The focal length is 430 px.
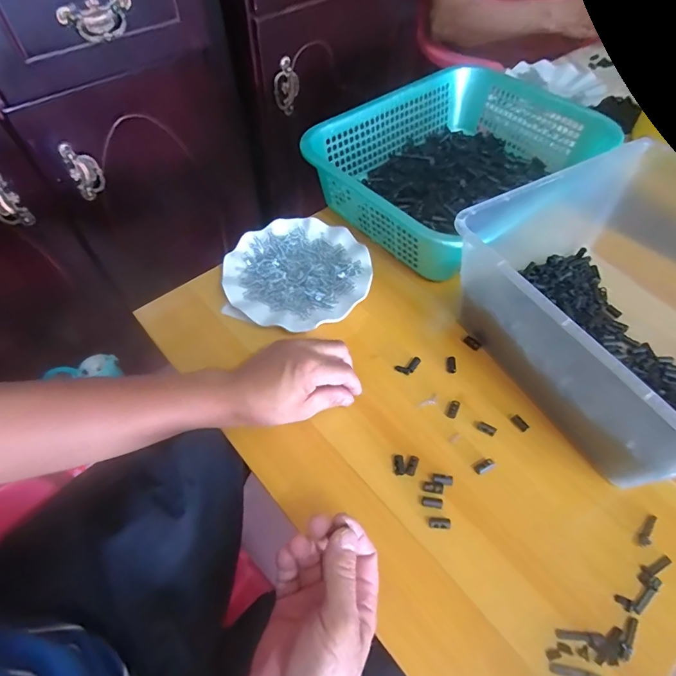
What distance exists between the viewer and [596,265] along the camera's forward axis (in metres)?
0.568

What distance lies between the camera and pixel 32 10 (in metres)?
0.492

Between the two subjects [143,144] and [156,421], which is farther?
[143,144]

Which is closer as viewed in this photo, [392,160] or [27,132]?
[27,132]

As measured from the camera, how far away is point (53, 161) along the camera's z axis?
0.614m

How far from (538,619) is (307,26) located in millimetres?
835

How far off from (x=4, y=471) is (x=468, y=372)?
0.435 meters

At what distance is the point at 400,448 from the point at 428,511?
0.064m

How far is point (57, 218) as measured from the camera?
2.291 ft

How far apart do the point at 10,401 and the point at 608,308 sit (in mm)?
620

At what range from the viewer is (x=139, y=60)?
0.591m

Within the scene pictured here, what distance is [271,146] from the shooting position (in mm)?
797

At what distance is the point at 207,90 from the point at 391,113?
29.2cm

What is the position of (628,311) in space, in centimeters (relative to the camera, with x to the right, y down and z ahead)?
(35.9, -3.3, 53.0)

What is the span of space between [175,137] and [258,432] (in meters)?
0.540

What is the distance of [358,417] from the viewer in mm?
441

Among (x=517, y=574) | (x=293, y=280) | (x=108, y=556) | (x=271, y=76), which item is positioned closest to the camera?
(x=517, y=574)

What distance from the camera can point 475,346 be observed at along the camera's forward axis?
0.498 m

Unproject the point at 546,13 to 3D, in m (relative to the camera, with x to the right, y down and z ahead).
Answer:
(0.423, -0.657, 0.869)

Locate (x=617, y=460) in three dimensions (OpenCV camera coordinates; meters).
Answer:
(0.250, 0.109, 0.383)

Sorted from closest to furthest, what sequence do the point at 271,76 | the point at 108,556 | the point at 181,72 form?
the point at 108,556 → the point at 181,72 → the point at 271,76

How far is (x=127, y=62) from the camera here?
0.584 m

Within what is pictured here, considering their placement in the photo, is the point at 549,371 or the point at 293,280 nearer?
the point at 549,371
